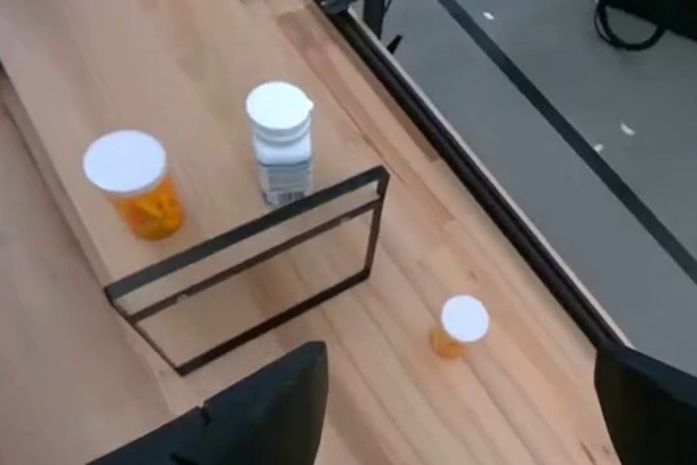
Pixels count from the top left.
For a vector drawn from the white bottle at (278, 104) to the round white cap at (463, 311) in image coordinates, does its horizontal component point left or right?
=> Right
If the orange bottle at (126, 154) is the target, which direction of camera turn would worsen the aim, right or left?
=> Right
If the photo is revealed on screen with an upward wipe, which of the white bottle at (278, 104) or the round white cap at (463, 311) shows up first?
=> The round white cap
If this photo were flipped left to right, would the round white cap at (463, 311) appear to the left or right of the white bottle at (278, 104)?
=> Left
